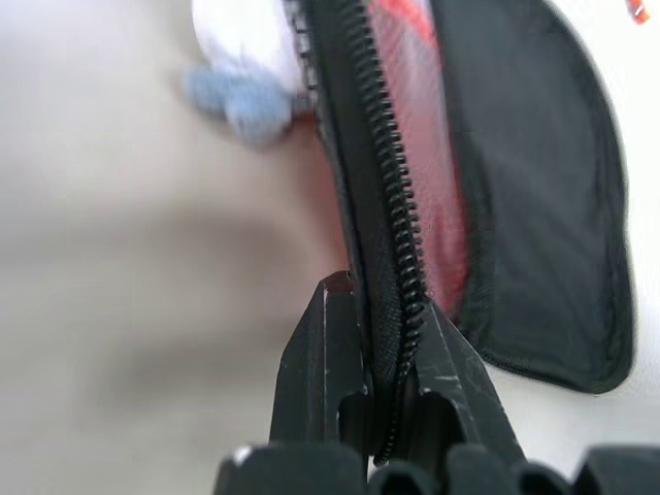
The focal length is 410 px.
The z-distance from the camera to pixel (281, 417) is 5.9 cm.
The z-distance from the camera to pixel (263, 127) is 16.2 cm.
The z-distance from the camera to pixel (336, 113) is 6.4 cm.
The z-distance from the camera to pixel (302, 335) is 7.0 cm.
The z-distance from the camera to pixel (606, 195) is 29.1 cm.
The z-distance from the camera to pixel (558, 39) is 31.2 cm.
